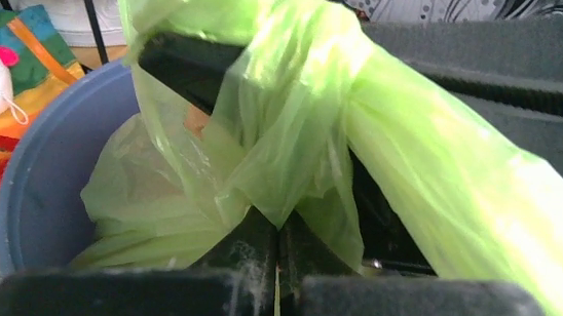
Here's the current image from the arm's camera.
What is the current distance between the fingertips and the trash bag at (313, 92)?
~6.2 centimeters
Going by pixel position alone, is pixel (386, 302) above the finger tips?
no
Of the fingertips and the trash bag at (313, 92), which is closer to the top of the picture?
the trash bag at (313, 92)
